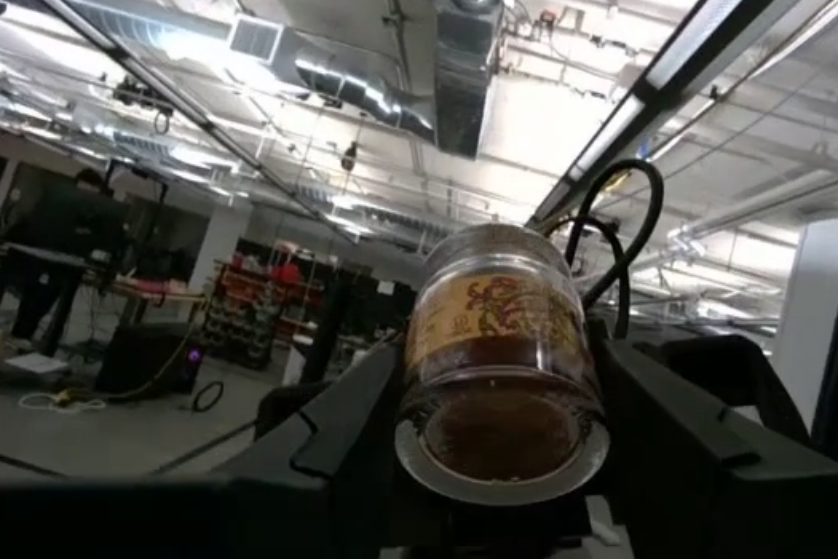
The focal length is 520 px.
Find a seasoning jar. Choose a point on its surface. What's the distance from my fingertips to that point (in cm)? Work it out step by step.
Where the fingertips would meet: pixel (493, 367), depth: about 11.0 cm
Seasoning jar: pixel (502, 432), depth: about 9.3 cm
Forward = object depth - fingertip depth = 9.3 - 11.0 = -1.7 cm
Right of the fingertips: about 0.0 cm
Down from the fingertips: about 0.9 cm
Straight-line distance = sqrt(forward^2 + right^2 + down^2) = sqrt((-1.7)^2 + 0.0^2 + 0.9^2) = 1.9 cm
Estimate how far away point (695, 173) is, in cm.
376.0
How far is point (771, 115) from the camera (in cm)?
298.1
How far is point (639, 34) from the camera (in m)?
2.632
